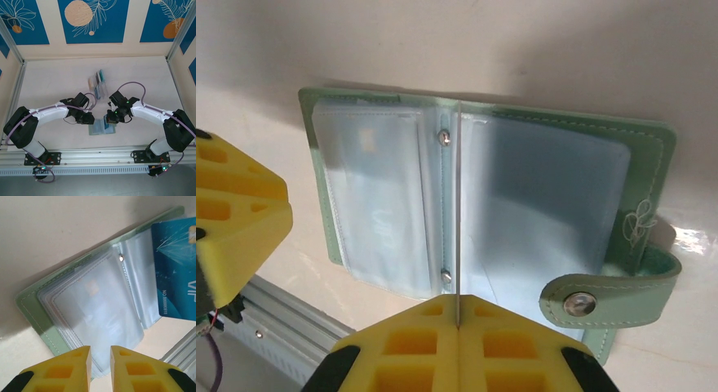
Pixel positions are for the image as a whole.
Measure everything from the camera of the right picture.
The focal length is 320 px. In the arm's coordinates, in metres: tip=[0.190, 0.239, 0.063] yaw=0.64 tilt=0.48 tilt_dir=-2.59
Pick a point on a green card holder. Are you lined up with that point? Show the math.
Green card holder: at (655, 178)
Where the gripper would land: (514, 234)
Gap right in the image ≈ 0.044 m
Gap up in the image ≈ 0.032 m
Image right, in the arm's axes = (cos(yaw), sin(yaw)) = (cos(0.64), sin(0.64)) = (0.802, 0.597)
Image up, in the arm's axes = (-sin(yaw), cos(yaw)) = (-0.597, 0.802)
Move = gap right × image right + gap up × image up = 0.044 × (0.802, 0.597) + 0.032 × (-0.597, 0.802) = (0.016, 0.052) m
Target = tip + move = (0.190, 0.239) + (0.016, 0.052) = (0.206, 0.291) m
Distance to move = √(0.016² + 0.052²) = 0.054 m
Lined up (within 0.02 m)? 0.054 ≥ 0.02, so no
